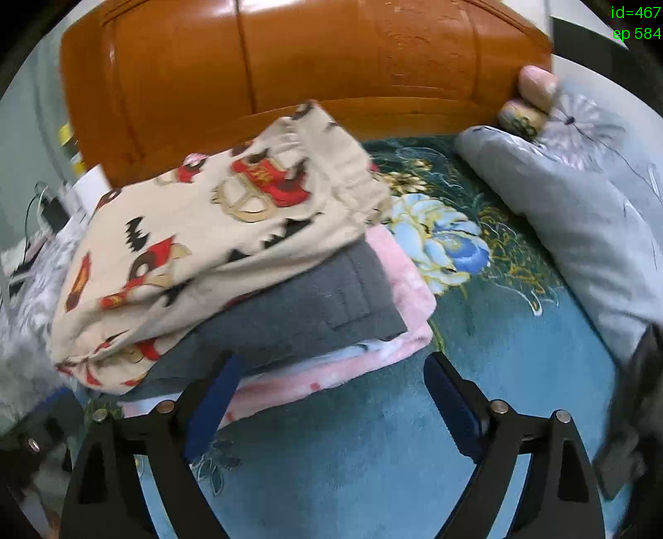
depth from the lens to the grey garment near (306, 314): 123 millimetres
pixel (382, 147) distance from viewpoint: 506 millimetres
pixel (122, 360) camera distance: 119 millimetres
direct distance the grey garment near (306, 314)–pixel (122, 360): 129 millimetres
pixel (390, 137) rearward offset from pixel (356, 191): 410 millimetres
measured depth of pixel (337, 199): 136 millimetres
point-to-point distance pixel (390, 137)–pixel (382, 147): 80 millimetres
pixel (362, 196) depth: 138 millimetres
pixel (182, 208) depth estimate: 143 millimetres
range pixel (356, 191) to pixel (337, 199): 13 millimetres
